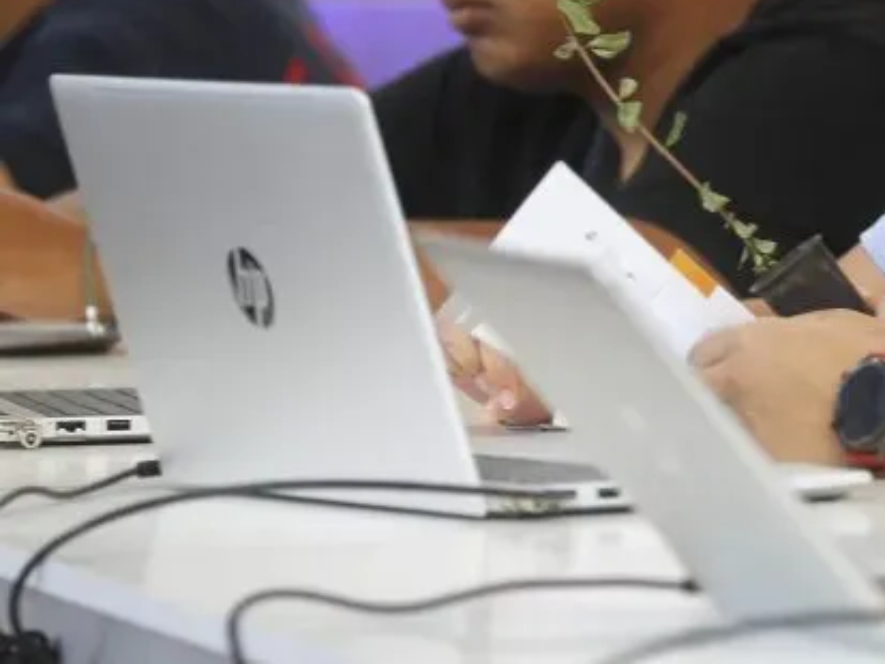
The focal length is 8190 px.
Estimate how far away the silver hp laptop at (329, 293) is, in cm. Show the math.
Endpoints: (55, 79), (614, 485)
Physical size ≈ 34.0 cm
Size in pixels = √((614 − 55)² + (485 − 79)²) = 691 px
Depth = focal length × physical size / size in pixels = 8190 × 34.0 / 691 = 403.0 cm
